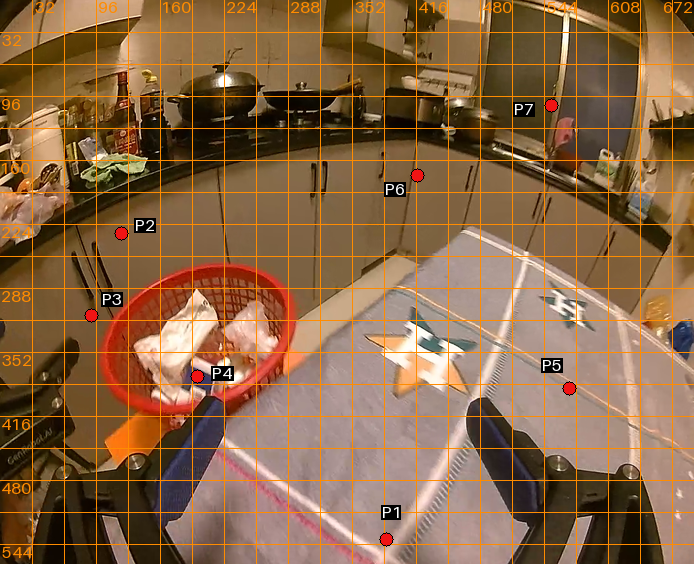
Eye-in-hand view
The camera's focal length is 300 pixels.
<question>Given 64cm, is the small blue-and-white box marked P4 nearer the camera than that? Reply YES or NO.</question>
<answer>YES.</answer>
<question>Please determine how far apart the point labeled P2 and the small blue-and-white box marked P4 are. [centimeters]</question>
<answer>Roughly 49.8cm.</answer>
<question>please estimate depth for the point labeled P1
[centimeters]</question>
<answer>Roughly 12.5cm.</answer>
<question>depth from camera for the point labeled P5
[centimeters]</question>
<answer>Roughly 22.8cm.</answer>
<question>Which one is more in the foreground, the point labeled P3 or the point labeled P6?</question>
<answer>The point labeled P3.</answer>
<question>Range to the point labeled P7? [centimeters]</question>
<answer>Roughly 129.5cm.</answer>
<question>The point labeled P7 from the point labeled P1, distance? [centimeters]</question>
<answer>Roughly 217.1cm.</answer>
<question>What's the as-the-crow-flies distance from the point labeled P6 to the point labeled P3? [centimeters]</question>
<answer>Roughly 157.6cm.</answer>
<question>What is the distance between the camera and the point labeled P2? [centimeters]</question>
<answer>Roughly 53.4cm.</answer>
